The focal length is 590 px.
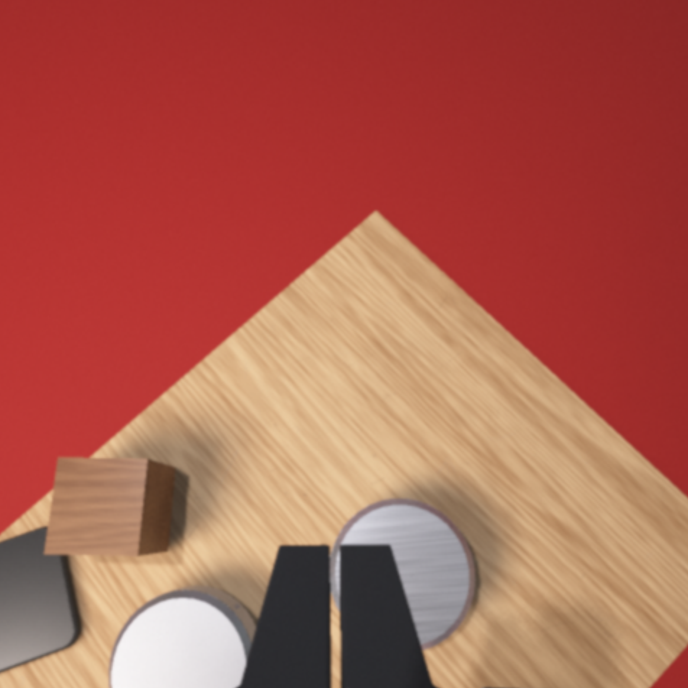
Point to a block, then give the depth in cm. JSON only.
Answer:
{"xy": [110, 508], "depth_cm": 33.3}

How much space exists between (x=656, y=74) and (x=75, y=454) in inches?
20.66

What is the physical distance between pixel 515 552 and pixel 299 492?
14.2 cm

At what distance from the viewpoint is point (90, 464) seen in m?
0.341

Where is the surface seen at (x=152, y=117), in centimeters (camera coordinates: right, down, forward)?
(-15.7, -18.5, 47.8)

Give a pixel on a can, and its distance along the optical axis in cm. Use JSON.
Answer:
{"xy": [177, 659], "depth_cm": 32.7}

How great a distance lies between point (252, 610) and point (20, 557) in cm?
15.5

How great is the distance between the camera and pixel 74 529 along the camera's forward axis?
330 mm

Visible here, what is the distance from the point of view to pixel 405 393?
404 millimetres

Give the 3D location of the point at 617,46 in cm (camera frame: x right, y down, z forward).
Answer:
(22.0, -23.8, 48.3)

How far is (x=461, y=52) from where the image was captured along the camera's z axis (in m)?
0.486

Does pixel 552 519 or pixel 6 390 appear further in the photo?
pixel 6 390

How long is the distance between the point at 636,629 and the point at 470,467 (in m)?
0.134

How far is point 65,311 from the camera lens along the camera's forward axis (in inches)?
16.94

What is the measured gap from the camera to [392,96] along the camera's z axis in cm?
47.6

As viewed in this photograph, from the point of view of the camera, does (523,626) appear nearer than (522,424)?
Yes

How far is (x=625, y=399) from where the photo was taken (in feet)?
1.310

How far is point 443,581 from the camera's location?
335 mm
